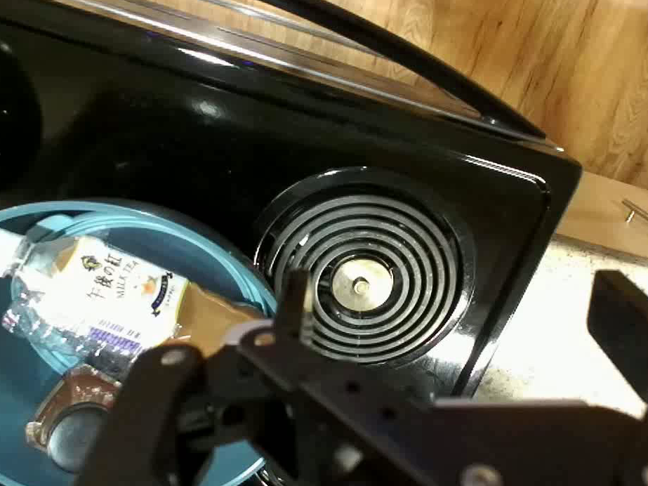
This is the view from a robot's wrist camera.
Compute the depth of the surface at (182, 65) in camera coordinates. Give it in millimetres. 428 millimeters
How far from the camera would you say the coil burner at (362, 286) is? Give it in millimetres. 509 millimeters
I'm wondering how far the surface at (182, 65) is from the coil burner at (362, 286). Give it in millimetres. 255 millimeters
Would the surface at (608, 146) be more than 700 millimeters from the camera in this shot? yes
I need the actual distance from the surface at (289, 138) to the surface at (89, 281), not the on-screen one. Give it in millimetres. 198 millimeters
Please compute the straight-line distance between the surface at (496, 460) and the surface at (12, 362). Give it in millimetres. 498 millimeters
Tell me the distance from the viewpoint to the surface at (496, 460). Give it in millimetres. 71 millimeters
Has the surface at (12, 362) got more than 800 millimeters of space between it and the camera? no
